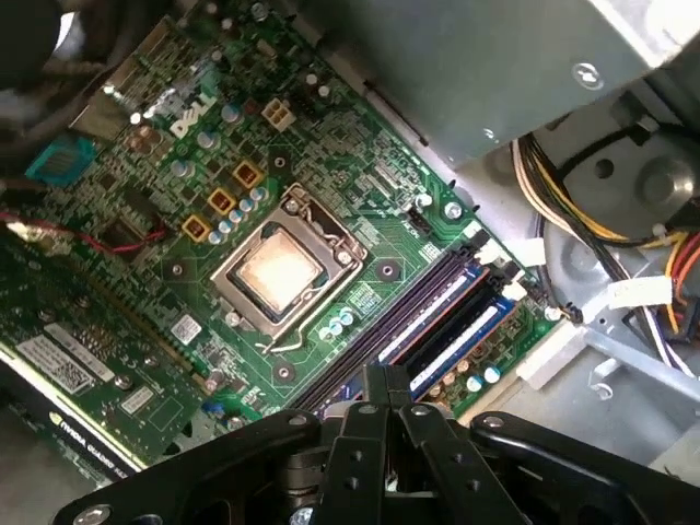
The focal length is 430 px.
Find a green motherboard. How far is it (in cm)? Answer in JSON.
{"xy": [258, 216], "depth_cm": 21.2}
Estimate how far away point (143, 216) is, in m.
0.215
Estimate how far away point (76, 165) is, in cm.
20.7
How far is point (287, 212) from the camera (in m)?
0.212
